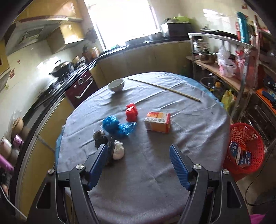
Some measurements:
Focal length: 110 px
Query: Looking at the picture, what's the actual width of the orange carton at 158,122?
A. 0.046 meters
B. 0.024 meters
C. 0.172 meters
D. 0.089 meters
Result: D.
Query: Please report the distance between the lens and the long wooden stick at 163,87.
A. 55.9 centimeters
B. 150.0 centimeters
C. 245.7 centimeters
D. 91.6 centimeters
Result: A.
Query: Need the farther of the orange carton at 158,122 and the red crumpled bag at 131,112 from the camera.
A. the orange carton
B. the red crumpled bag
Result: B.
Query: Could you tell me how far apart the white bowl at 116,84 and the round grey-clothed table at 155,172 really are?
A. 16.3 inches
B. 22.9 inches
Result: B.
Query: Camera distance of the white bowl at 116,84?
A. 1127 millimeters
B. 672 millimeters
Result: B.
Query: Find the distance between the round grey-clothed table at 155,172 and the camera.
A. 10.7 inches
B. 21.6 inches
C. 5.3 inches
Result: A.
